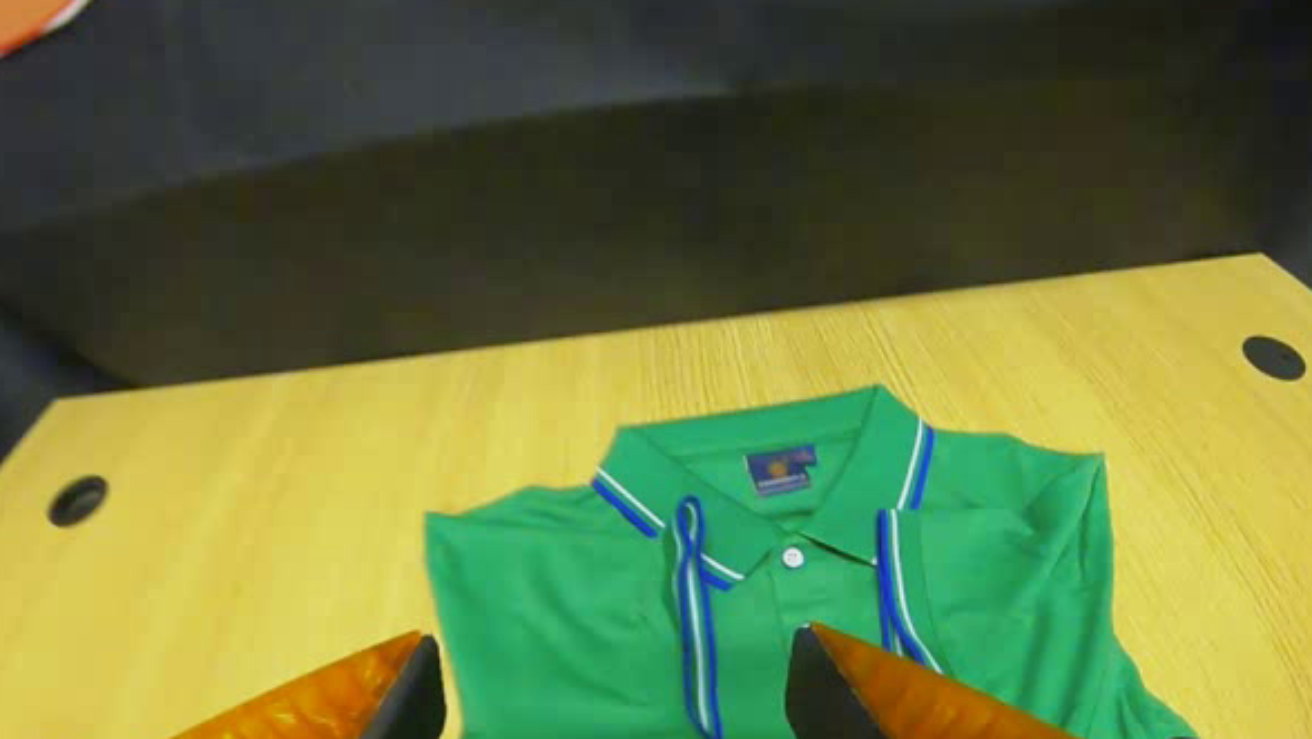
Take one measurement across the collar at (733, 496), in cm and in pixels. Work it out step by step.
Physical size ≈ 14.1 cm
Edge pixels: (624, 515), (926, 465)
Apparent size = √((926 - 624)² + (515 - 465)²) = 306 px
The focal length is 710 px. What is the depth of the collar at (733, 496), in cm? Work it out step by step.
Distance = focal length · physical size / apparent size = 710 · 14.1 / 306 = 32.7 cm
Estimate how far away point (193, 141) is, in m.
0.358
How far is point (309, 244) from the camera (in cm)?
40.7
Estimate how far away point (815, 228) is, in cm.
40.7
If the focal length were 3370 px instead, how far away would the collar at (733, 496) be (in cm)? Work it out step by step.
Distance = focal length · physical size / apparent size = 3370 · 14.1 / 306 = 155.3 cm
